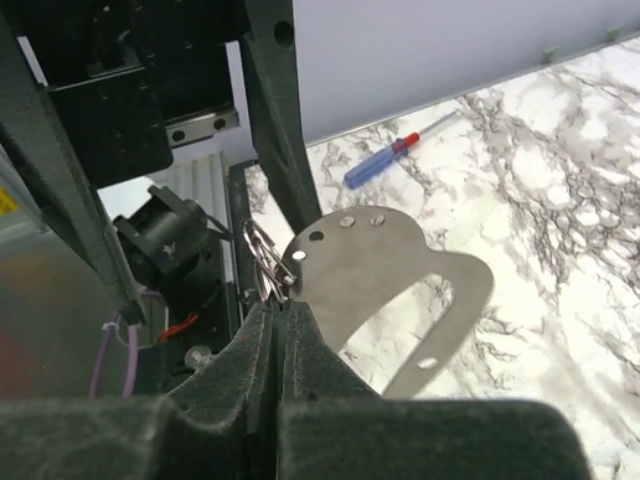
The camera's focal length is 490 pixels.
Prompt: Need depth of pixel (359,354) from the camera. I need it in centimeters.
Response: 47.4 centimeters.

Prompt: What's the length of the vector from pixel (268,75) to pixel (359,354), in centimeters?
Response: 35.0 centimeters.

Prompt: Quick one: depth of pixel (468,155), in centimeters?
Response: 63.3 centimeters.

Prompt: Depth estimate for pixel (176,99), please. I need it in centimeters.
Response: 20.6 centimeters.

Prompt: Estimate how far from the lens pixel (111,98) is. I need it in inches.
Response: 7.3 inches.

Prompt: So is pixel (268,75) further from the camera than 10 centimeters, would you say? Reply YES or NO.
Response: YES.

